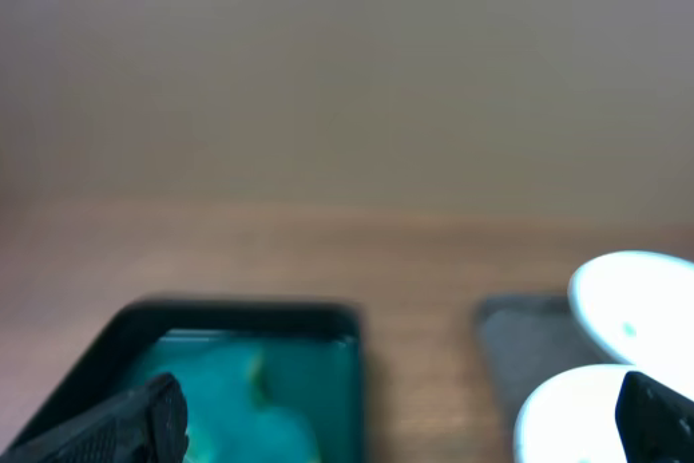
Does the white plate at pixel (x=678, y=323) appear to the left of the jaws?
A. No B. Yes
A
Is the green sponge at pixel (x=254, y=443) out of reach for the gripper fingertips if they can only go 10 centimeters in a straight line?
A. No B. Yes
B
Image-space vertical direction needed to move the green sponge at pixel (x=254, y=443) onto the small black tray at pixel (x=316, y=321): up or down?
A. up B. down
A
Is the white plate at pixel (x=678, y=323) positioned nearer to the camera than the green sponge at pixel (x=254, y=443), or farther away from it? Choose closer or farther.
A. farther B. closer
A
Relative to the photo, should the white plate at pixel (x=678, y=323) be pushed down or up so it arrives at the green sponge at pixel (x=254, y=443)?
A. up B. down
B
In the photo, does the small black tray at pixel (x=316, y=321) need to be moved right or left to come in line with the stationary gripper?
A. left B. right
B
